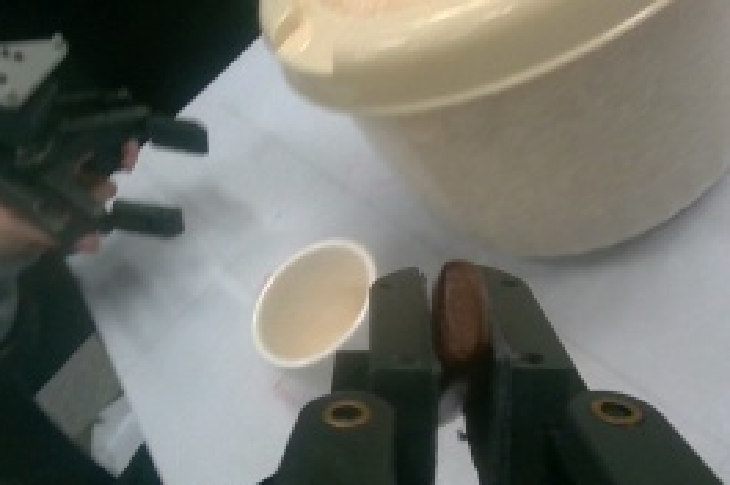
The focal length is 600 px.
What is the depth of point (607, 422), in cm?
7.0
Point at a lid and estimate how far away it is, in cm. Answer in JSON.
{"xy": [400, 31], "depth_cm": 17.8}
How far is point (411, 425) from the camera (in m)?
0.081
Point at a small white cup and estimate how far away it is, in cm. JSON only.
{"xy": [312, 301], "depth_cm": 28.9}
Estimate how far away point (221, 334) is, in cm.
38.6
